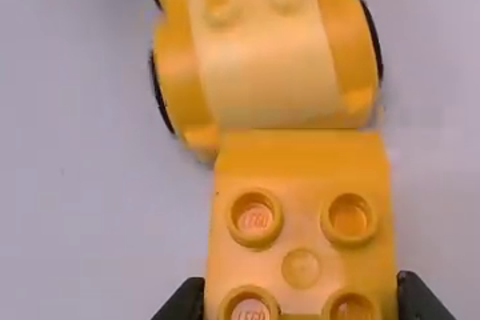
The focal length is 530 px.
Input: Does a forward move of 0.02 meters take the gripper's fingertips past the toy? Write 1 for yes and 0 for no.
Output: 0
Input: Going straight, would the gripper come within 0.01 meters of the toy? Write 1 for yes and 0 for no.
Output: 0
